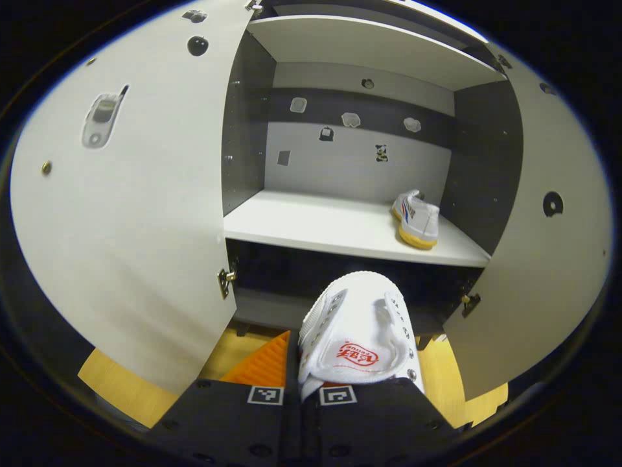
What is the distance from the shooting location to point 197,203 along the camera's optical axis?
0.700ft

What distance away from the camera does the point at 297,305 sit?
39.5cm

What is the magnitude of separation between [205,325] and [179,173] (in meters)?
0.243

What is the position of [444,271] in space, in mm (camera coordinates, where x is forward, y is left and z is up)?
(418, -322, -102)

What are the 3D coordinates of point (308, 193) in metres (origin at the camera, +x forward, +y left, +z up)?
(0.530, 0.007, 0.118)

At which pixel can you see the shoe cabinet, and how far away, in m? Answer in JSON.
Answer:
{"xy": [360, 139], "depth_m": 0.454}

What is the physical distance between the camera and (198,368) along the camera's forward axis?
21.9 cm

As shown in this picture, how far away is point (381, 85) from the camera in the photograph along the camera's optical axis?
371mm

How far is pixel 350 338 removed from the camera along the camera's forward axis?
4.00 inches

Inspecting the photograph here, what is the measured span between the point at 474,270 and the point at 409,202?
206 millimetres

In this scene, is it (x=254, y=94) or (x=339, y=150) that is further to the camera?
(x=339, y=150)

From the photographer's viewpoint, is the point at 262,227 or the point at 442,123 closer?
the point at 262,227

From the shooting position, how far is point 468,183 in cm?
36.1

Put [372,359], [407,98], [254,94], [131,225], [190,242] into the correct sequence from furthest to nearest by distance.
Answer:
[407,98] > [254,94] > [190,242] > [131,225] > [372,359]

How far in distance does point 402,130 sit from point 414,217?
1.012 ft

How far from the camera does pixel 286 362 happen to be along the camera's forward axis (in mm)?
93

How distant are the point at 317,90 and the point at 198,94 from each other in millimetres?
365

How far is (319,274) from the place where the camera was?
0.492 m
